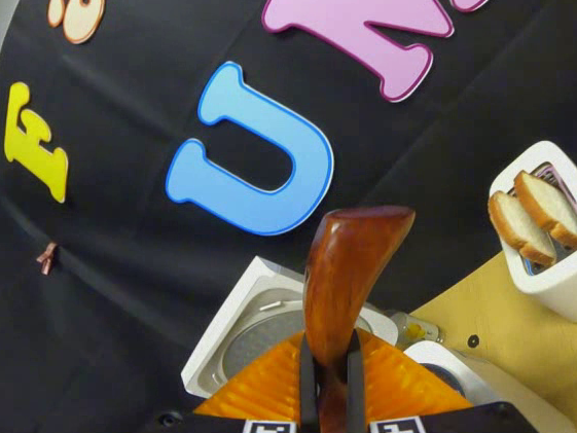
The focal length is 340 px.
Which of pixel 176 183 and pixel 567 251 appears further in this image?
pixel 176 183

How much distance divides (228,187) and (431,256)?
1.492 ft

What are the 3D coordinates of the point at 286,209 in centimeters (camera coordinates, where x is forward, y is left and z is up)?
(65.6, 0.4, 1.6)

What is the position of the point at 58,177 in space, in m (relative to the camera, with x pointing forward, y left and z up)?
(0.717, 0.621, 0.096)

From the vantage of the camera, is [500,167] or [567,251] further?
[500,167]

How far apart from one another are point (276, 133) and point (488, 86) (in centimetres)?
38.1

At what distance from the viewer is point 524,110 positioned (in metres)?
0.428

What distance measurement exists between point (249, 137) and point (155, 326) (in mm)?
668

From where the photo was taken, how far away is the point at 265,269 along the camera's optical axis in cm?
32.7

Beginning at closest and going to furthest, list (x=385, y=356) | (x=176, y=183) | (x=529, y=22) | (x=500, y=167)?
(x=385, y=356), (x=529, y=22), (x=500, y=167), (x=176, y=183)

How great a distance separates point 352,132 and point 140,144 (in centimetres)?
45.3

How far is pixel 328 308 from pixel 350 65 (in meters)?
0.480

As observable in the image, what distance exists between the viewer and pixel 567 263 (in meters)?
0.234

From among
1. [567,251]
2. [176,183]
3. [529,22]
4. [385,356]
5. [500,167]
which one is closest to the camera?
[385,356]

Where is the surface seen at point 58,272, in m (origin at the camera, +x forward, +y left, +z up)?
(0.825, 0.718, -0.215)

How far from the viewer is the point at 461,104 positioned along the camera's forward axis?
0.458 meters

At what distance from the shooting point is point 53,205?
750mm

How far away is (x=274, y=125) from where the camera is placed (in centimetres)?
56.3

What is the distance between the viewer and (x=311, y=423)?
0.260 ft

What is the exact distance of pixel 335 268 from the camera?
0.106m

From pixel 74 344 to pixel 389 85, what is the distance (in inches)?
43.42

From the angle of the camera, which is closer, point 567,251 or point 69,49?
point 567,251

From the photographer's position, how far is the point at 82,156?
69.1cm
